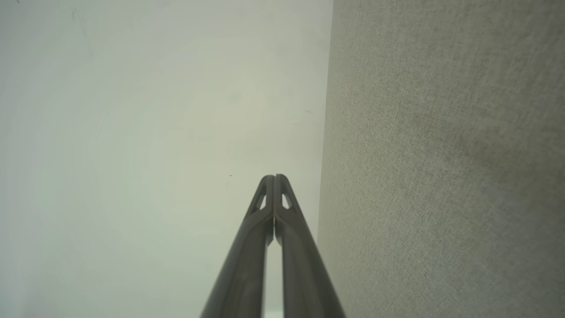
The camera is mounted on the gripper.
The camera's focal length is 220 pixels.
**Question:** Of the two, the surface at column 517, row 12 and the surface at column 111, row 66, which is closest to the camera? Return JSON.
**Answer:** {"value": "surface at column 517, row 12"}

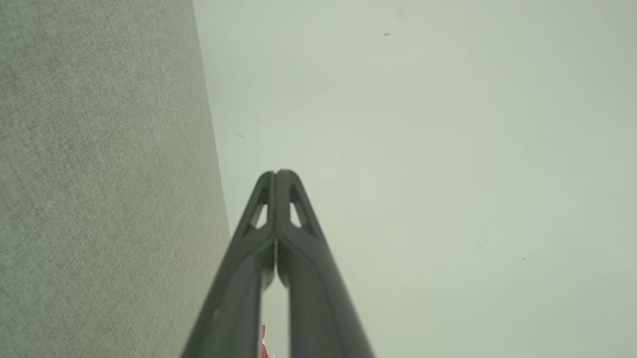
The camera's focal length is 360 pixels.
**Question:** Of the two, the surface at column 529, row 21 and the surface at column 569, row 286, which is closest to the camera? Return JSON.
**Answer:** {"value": "surface at column 529, row 21"}

